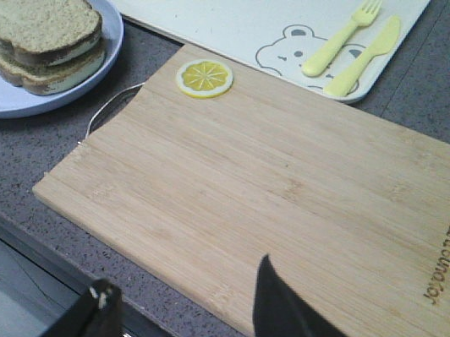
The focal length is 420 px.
Report the distance the bread at pixel (39, 33) lies ahead of the fingertips along the gripper's heading.
1. 6.0 cm
2. 19.3 cm
3. 34.7 cm
4. 10.7 cm
3.
Is the bread at pixel (39, 33) to the gripper's left or to its right?
1. left
2. right
1.
According to the camera on the gripper, do we move up or down to point at the bread at pixel (39, 33)?
1. up
2. down
1.
